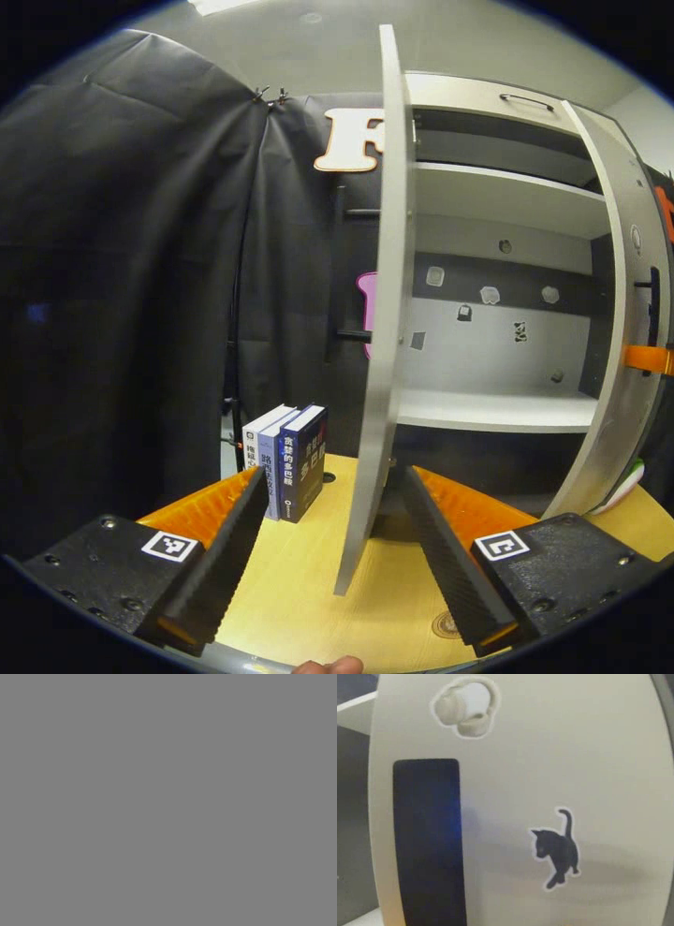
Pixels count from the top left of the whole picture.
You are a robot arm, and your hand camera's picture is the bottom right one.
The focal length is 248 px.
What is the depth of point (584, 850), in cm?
15.6
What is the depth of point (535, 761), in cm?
14.7
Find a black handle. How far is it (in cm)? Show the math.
Position in the image: (429, 872)
Edge pixels: (398, 878), (463, 874)
Apparent span = sqrt((463 - 398)**2 + (878 - 874)**2) = 65 px
True span ~ 3.0 cm
Distance = focal length * true span / apparent span = 248 * 3.0 / 65 = 11.4 cm
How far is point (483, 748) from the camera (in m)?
0.143
